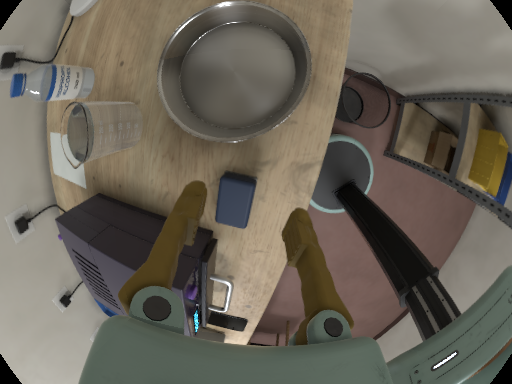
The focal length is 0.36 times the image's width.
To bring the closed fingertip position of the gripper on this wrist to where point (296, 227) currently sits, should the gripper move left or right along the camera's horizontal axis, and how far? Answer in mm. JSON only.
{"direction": "right", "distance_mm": 34}

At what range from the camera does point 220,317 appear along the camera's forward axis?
33.5 centimetres

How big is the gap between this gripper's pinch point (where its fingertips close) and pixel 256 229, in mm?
111

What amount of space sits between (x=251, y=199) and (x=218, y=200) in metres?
0.037

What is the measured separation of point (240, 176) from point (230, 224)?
0.057 metres

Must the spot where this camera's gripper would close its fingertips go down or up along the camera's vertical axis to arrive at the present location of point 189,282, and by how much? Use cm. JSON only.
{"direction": "down", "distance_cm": 8.0}

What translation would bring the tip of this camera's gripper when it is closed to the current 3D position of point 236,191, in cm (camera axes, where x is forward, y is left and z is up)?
(5.9, 1.4, 1.6)

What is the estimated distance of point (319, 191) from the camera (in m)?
0.897

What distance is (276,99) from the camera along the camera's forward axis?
6.62 inches

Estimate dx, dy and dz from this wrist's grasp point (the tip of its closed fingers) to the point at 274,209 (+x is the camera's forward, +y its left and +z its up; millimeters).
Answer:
(92, -30, -6)

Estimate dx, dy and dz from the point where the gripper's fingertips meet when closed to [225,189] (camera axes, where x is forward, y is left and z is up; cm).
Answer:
(5.9, 2.6, 1.8)

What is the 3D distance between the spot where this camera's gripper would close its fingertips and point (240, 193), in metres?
0.061

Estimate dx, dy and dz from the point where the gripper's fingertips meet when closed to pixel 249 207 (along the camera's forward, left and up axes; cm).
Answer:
(6.6, 0.0, -0.2)

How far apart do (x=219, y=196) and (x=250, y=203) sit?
0.115 ft

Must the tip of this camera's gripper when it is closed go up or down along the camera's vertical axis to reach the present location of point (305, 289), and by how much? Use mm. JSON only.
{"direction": "down", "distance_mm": 37}

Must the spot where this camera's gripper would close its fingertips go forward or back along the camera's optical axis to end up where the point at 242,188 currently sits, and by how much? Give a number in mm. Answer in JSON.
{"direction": "forward", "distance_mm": 57}

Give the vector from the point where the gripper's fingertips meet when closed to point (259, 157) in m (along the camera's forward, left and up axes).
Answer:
(0.070, -0.011, 0.055)

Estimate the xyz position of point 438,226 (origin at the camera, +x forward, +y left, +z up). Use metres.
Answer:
(1.090, -1.737, -0.328)

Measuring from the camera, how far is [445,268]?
1202 millimetres

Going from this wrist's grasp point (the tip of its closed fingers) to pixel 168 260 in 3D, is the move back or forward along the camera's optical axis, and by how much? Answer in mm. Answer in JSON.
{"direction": "back", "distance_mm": 70}
